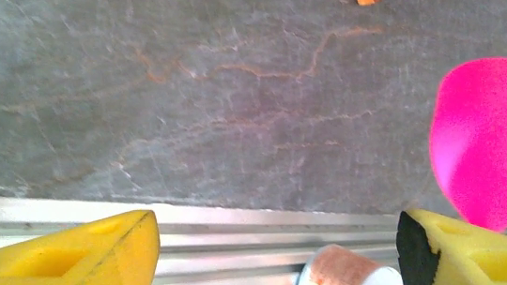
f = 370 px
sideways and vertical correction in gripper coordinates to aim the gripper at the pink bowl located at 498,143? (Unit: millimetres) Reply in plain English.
In the gripper frame, pointing the fingers straight at the pink bowl located at 498,143 calls for a shift of 132 mm to the right and 51 mm down.
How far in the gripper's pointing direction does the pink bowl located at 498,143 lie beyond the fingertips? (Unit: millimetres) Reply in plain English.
Projected onto the approach axis, the distance from the fingertips to the pink bowl located at 498,143 comes to 117 mm.
